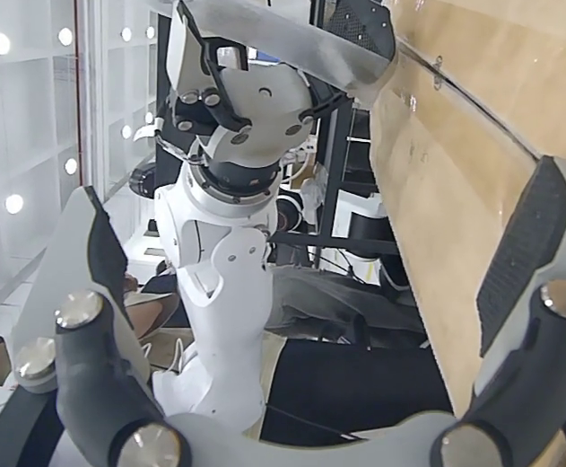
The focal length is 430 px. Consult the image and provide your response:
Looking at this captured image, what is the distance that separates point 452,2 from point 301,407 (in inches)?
28.92

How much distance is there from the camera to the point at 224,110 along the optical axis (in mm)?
252

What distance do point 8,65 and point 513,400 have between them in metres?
5.342

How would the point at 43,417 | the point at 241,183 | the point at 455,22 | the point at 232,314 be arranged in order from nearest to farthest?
the point at 43,417 → the point at 455,22 → the point at 241,183 → the point at 232,314

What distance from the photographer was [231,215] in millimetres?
356

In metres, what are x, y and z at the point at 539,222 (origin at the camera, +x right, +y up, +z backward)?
(0.049, 0.001, -0.081)

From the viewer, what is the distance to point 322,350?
879mm

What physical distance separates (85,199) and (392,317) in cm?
123.2

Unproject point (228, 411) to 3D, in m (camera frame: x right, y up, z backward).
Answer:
(-0.055, -0.182, -0.508)

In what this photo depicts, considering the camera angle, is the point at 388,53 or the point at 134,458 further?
the point at 388,53

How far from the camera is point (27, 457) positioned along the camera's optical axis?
79 mm

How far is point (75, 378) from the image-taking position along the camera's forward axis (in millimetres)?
77

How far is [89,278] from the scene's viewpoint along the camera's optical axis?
9.4 centimetres

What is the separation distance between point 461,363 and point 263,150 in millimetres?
184

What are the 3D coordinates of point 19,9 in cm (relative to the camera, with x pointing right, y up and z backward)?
(-268.3, 219.1, -425.2)

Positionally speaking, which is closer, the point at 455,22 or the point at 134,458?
the point at 134,458

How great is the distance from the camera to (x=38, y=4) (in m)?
4.369

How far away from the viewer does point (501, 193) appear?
0.416ft

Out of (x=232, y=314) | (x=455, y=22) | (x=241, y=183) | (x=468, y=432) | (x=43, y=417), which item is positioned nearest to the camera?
(x=468, y=432)

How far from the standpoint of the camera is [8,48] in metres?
4.221

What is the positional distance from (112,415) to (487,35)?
149mm

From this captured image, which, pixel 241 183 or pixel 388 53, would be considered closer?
pixel 388 53
